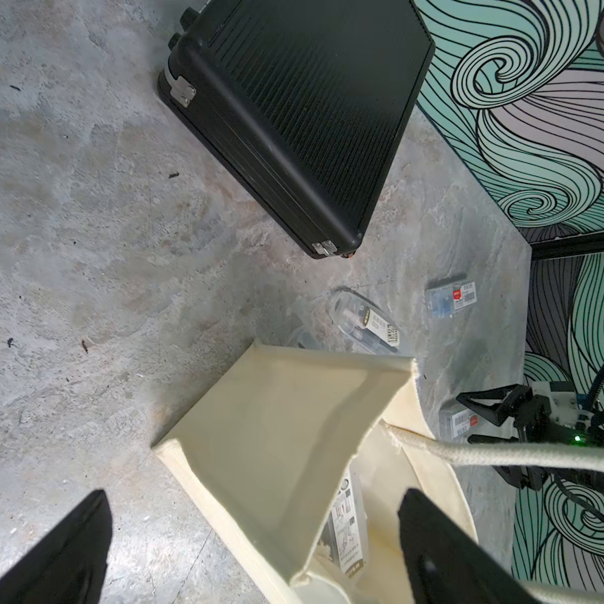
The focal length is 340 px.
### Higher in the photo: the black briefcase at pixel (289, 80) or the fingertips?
The black briefcase at pixel (289, 80).

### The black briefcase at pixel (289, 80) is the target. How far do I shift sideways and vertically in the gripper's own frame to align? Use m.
Right: 0.028 m; up: 0.119 m.

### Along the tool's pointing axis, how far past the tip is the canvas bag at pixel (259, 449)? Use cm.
Approximately 8.3 cm.

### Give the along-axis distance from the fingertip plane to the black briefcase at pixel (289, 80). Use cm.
Approximately 26.0 cm.

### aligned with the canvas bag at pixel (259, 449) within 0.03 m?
No.

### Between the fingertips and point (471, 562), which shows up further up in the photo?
The fingertips.

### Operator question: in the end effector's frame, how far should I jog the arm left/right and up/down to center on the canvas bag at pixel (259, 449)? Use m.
Right: 0.003 m; down: 0.074 m.

